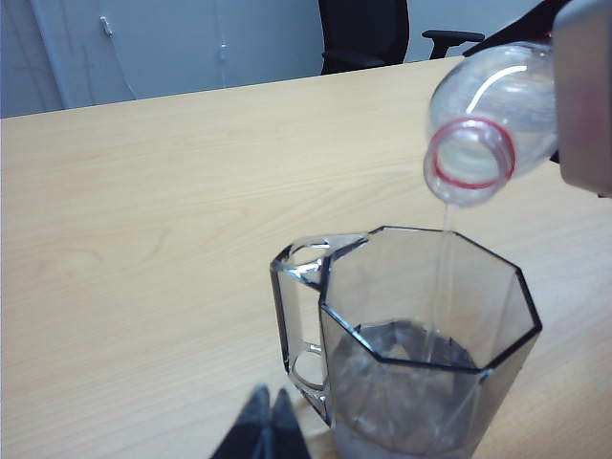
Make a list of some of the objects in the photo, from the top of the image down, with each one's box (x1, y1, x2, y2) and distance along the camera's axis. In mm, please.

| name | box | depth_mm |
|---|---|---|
| black office chair | [318, 0, 484, 75] | 1641 |
| clear plastic mug | [271, 227, 541, 459] | 223 |

